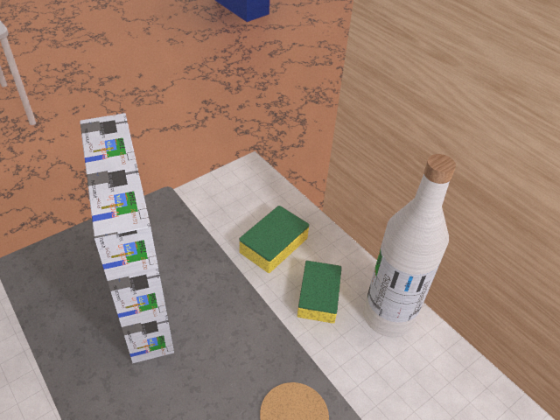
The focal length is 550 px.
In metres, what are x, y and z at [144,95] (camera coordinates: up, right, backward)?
(0.557, -0.660, -2.635)

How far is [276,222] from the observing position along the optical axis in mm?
893

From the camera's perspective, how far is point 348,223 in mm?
1340

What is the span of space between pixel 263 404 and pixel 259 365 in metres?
0.058

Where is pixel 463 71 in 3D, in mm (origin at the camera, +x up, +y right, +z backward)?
(220, 290, -888)

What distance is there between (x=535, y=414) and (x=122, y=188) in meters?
0.599

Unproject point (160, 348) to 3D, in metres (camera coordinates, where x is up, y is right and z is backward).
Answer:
(-0.190, -0.164, -0.742)

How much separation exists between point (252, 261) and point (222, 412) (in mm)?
250

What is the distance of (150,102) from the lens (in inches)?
102.26

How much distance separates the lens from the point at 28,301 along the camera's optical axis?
0.806m

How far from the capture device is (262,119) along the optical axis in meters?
2.543

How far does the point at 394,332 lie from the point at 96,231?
44.7 cm

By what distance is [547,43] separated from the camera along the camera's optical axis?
762mm

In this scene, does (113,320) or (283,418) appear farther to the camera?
(113,320)

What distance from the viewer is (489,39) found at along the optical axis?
0.827 meters

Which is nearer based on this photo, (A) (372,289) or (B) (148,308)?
(B) (148,308)

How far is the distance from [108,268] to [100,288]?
25.9 cm

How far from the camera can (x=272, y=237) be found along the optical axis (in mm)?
871

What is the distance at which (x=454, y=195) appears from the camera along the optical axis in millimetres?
1020

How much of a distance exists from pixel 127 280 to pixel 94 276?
256 mm

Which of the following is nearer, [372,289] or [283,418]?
[283,418]
